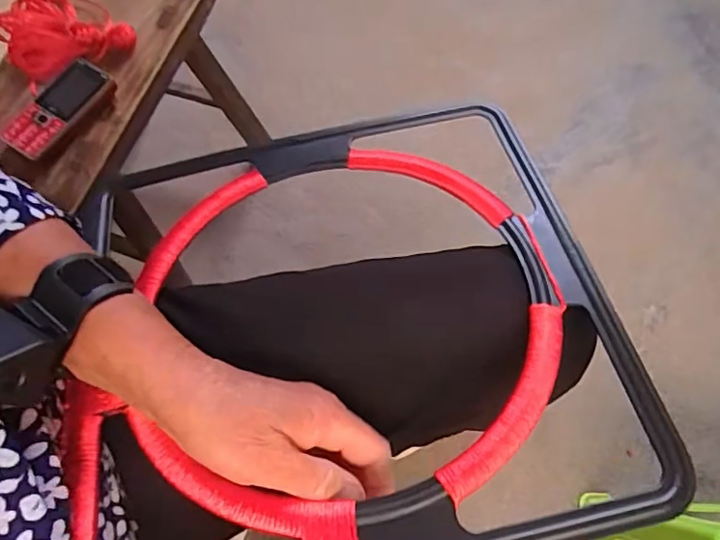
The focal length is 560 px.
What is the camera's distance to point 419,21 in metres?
1.395

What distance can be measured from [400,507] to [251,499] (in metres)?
0.078

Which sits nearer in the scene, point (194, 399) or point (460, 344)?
point (194, 399)

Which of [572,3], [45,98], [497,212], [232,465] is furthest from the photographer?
[572,3]

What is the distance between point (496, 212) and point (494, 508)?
0.559 metres

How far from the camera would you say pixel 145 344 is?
0.946ft

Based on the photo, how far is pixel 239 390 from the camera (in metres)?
0.284

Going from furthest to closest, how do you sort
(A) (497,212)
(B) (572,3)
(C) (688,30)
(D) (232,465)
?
1. (B) (572,3)
2. (C) (688,30)
3. (A) (497,212)
4. (D) (232,465)

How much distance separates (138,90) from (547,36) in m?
0.981

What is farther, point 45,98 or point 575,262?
point 45,98

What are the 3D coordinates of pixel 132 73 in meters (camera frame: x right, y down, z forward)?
(-0.276, -0.237, 0.704)

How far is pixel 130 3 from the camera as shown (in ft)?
2.470

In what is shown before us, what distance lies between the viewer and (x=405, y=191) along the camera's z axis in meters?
0.961

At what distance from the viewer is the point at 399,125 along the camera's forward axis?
46.2 centimetres

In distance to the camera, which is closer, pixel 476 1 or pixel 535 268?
pixel 535 268

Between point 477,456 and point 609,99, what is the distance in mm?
961

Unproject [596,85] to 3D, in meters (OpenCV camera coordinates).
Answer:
(0.471, -0.363, 1.123)

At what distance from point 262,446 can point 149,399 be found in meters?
0.062

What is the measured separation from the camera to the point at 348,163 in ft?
1.444

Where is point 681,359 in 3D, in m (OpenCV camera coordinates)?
(0.497, 0.140, 0.846)

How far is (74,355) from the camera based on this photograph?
29.4cm

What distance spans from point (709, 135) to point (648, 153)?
0.117 metres

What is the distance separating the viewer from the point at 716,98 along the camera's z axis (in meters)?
1.052
